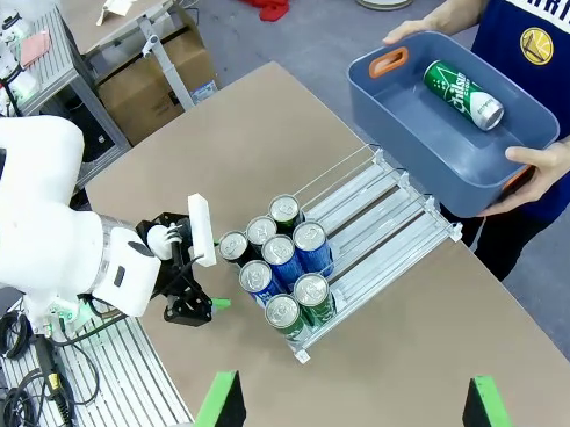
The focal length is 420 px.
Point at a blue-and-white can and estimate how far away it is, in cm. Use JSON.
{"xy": [310, 239], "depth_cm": 64.3}
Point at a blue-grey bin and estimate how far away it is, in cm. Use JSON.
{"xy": [403, 100], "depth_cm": 68.5}
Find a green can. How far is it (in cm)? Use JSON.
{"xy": [445, 80], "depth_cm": 62.7}
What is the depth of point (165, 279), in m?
0.44
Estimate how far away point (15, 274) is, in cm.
29.8
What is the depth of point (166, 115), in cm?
196.9
